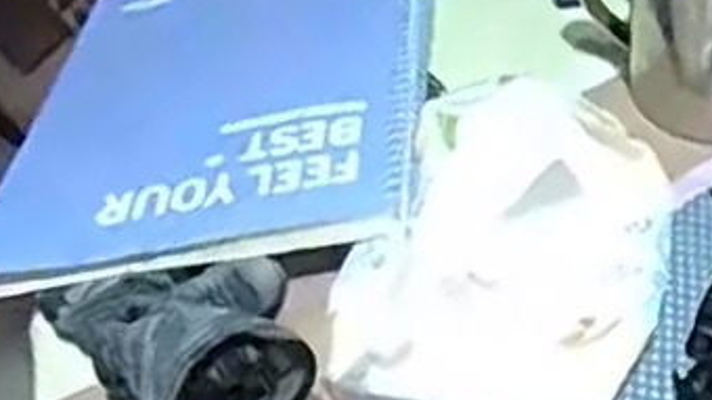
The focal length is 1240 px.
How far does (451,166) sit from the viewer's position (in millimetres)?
455

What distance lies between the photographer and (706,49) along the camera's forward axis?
19.88 inches

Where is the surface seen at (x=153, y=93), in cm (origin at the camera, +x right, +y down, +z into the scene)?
(-10.8, -5.7, 69.2)

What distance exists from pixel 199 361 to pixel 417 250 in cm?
8.4

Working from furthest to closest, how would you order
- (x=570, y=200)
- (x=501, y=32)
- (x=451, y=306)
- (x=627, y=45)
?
(x=501, y=32), (x=627, y=45), (x=570, y=200), (x=451, y=306)

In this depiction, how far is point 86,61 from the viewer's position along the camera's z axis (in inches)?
25.56

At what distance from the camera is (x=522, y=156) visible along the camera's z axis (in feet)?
1.466

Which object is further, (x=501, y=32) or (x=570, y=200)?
(x=501, y=32)

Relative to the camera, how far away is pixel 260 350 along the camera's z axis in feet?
1.312

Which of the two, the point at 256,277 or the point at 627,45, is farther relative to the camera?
the point at 627,45

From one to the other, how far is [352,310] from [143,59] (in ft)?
0.895

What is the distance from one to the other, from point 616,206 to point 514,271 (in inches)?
2.24

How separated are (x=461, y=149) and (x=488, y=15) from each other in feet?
0.911

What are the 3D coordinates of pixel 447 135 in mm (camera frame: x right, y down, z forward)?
(35, -25, 484)

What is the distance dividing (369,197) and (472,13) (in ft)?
0.916

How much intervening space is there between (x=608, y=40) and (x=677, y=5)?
62 millimetres

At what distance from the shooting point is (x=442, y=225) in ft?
1.399

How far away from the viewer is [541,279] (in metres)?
0.414

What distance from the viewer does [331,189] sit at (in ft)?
1.572

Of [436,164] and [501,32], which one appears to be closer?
[436,164]

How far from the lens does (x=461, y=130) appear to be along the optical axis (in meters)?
0.478

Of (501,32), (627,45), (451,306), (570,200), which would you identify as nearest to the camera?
(451,306)

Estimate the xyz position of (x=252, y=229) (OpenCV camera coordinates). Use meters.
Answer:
(-0.039, 0.011, 0.475)
